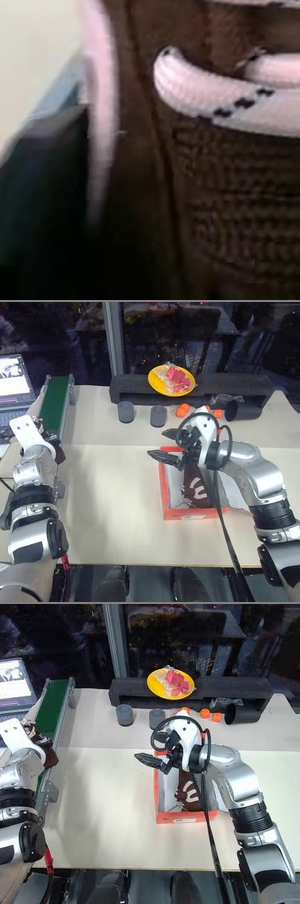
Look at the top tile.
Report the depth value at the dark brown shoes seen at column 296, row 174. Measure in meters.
I'd estimate 0.063 meters.
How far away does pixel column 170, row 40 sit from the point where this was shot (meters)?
Estimated at 0.067 meters.
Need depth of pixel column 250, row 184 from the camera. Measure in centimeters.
The camera is 6.4 centimeters from pixel column 250, row 184.
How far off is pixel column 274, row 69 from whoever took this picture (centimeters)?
It's 6.1 centimeters away.
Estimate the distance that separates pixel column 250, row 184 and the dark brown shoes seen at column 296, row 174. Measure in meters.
Just about 0.006 meters.
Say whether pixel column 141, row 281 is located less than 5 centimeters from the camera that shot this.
no
